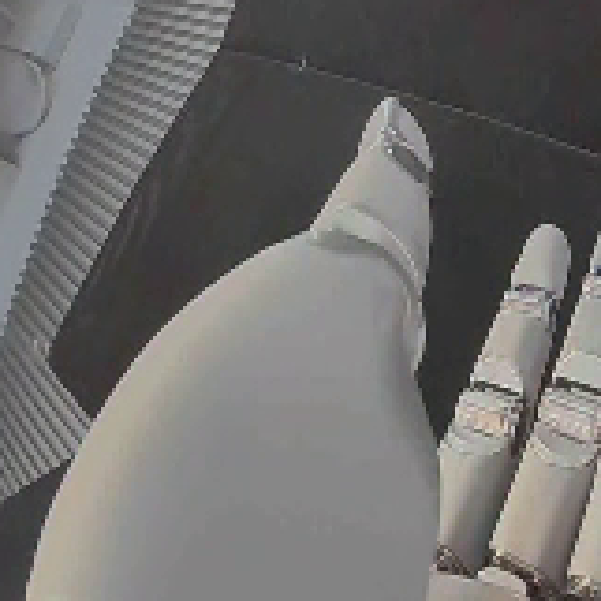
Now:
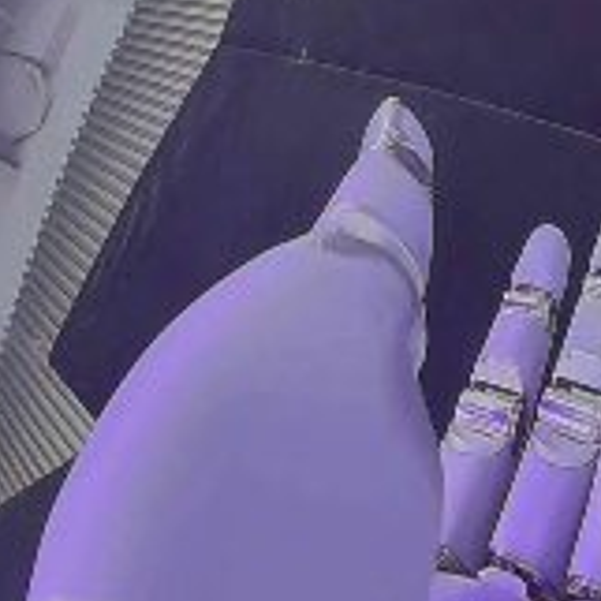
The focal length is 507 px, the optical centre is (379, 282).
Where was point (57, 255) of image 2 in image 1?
[56, 254]
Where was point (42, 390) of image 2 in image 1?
[39, 388]
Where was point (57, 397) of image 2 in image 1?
[54, 396]
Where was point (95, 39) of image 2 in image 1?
[96, 38]
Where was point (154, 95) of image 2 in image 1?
[152, 96]
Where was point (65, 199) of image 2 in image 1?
[64, 198]
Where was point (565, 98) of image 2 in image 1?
[564, 115]
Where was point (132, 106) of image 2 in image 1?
[131, 106]
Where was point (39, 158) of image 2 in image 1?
[38, 155]
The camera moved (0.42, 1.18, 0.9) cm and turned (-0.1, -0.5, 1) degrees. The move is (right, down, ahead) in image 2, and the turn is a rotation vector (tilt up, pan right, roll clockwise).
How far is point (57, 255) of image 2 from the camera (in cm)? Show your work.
Same point in image 1: (56, 254)
Lens distortion: too large to triangulate
Depth by eye ≈ 127.7 cm
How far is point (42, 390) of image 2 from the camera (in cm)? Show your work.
Same point in image 1: (39, 388)
Lens distortion: too large to triangulate
Depth by eye ≈ 117.6 cm
